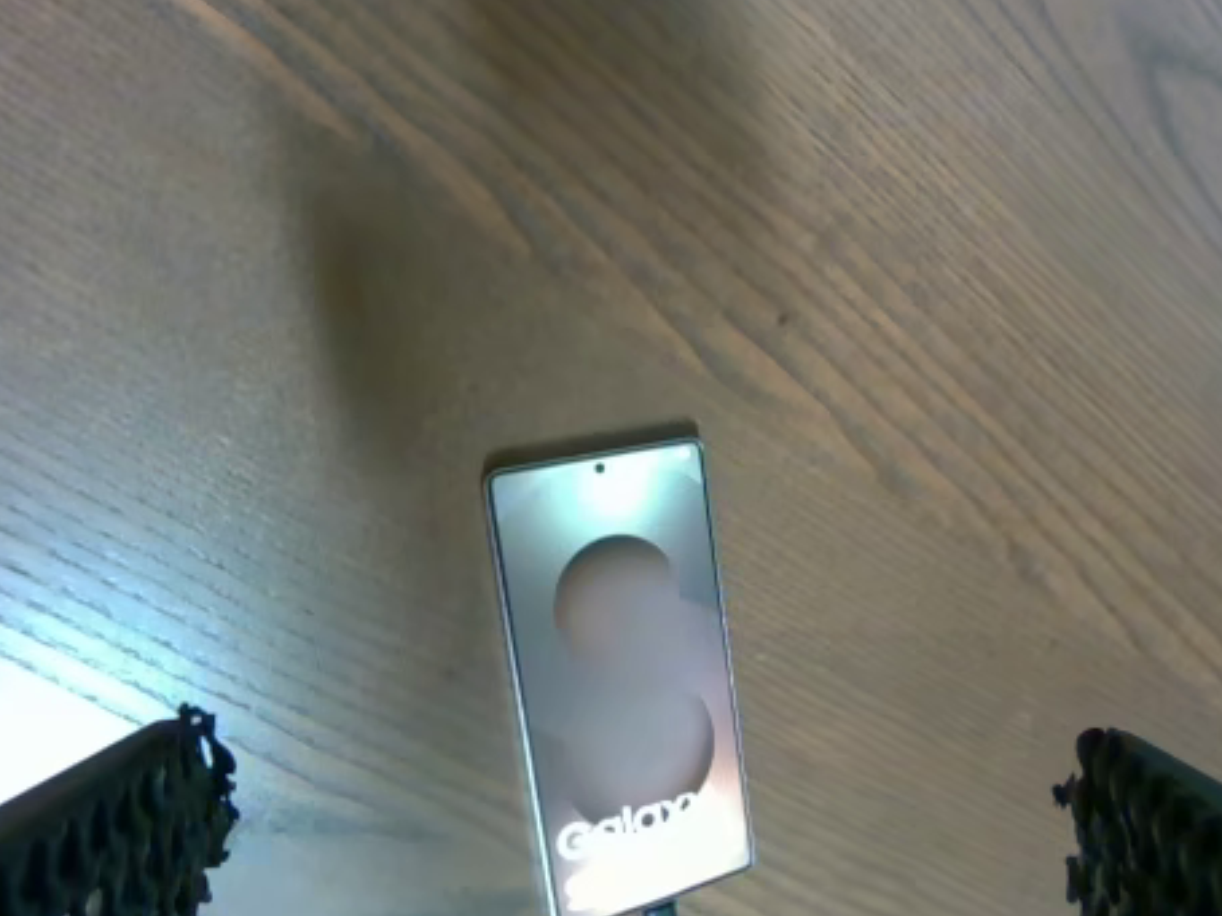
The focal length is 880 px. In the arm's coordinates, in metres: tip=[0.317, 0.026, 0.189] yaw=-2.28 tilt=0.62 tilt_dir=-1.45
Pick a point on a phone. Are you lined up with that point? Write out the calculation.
Phone: at (600, 517)
Where the gripper would land if lowered straight down: (387, 565)
Gap right in the image ≈ 0.067 m
Gap up in the image ≈ 0.014 m
Image right, in the arm's axes = (cos(yaw), sin(yaw)) = (cos(-2.28), sin(-2.28)) = (-0.651, -0.759)
Image up, in the arm's axes = (-sin(yaw), cos(yaw)) = (0.759, -0.651)
Move = gap right × image right + gap up × image up = 0.067 × (-0.651, -0.759) + 0.014 × (0.759, -0.651) = (-0.033, -0.060) m
Goal = tip + move = (0.317, 0.026) + (-0.033, -0.060) = (0.284, -0.034) m
Distance to move = √((-0.033)² + (-0.060)²) = 0.068 m
Lined up (within 0.02 m)? 0.068 ≥ 0.02, so no
